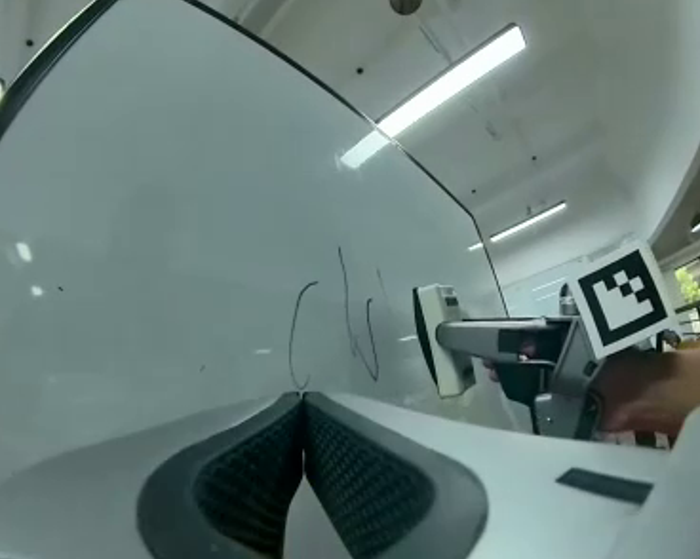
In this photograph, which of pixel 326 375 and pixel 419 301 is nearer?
pixel 326 375

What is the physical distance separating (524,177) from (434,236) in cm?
522.3

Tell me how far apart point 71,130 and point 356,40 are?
2.758 meters

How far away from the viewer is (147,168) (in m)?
0.175

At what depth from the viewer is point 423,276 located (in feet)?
1.607

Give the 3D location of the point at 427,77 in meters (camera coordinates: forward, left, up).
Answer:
(2.519, -0.851, 2.006)

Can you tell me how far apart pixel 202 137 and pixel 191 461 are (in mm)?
266

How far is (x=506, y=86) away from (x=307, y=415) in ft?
13.542

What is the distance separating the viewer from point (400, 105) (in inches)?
77.18

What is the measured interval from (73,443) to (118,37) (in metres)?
0.363

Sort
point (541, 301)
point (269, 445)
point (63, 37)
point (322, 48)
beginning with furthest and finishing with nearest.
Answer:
point (541, 301) > point (322, 48) > point (63, 37) > point (269, 445)

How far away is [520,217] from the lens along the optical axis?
209.07 inches

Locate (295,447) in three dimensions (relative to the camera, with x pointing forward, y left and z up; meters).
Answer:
(0.100, 0.018, -0.064)

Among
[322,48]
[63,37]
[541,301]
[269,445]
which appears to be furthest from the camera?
[541,301]

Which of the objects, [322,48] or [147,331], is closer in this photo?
[147,331]

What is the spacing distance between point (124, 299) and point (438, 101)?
2.366 m

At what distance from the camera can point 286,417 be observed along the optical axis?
0.095 metres

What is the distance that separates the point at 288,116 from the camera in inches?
13.90

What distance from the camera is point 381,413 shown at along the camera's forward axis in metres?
0.093

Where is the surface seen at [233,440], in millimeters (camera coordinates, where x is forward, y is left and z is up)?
(71, 31, -46)

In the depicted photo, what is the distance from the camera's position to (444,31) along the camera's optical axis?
6.903 ft

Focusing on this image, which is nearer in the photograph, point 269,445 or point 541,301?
point 269,445

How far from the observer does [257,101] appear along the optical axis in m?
0.314
